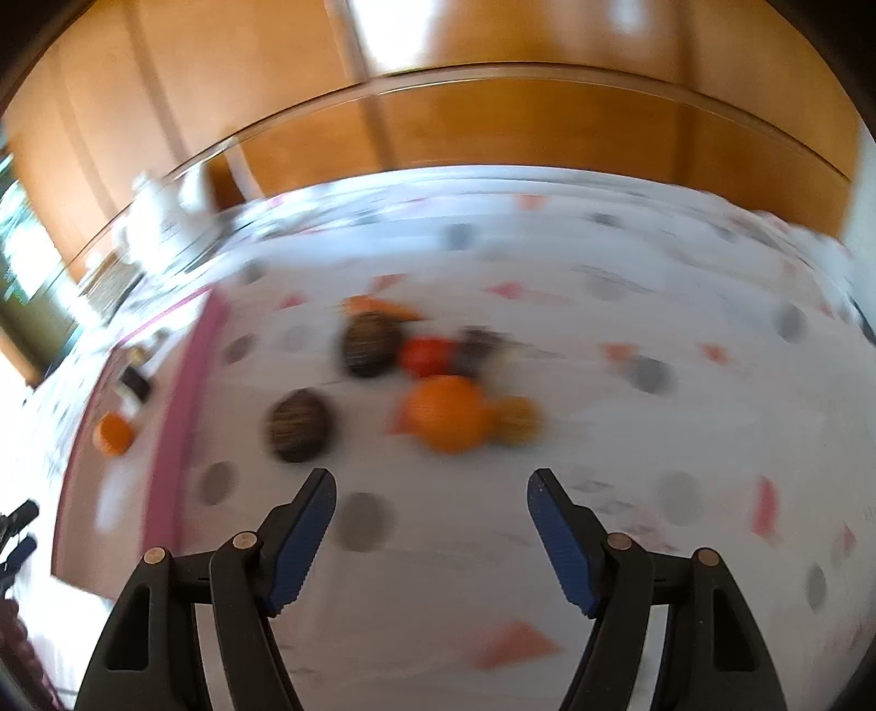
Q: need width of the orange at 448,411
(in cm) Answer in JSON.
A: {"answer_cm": 3.7}
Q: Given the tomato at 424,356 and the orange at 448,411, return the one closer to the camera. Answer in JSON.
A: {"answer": "orange"}
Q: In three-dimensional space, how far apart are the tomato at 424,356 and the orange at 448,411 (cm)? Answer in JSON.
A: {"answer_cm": 4.6}
